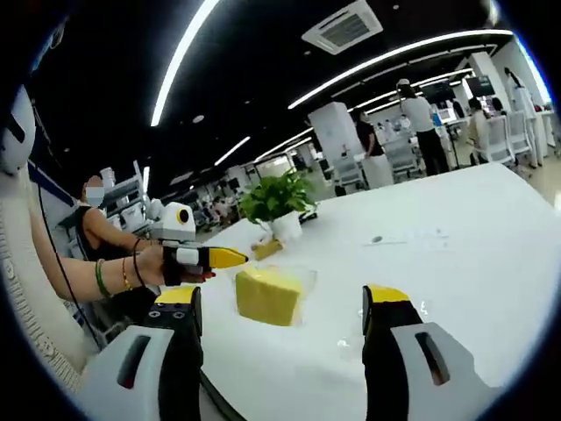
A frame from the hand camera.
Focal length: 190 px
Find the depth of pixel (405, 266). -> 0.36 m from the camera.
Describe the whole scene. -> A gripper with two yellow-tipped jaws faces a white table with a yellow block and a leafy green plant in a white pot. On the left, a seated person's arm reaches toward another device with yellow tips beside the block. Behind the table is an open office with a dark ceiling, long strip lights, white chairs and people standing.
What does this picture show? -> It shows a wide-angle view from a gripper over a white table in an office, with a yellow block in front of it and people in the background.
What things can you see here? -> A yellow block, a white table, a potted plant, gripper jaws with yellow tips, office chairs and several people.
